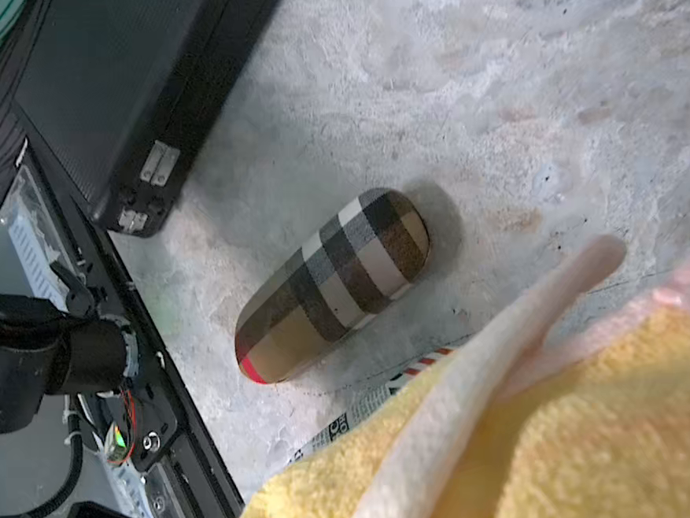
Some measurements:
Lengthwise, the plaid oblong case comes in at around 6.1 inches.
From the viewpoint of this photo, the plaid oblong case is 12.9 inches away.
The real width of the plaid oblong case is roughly 2.4 inches.
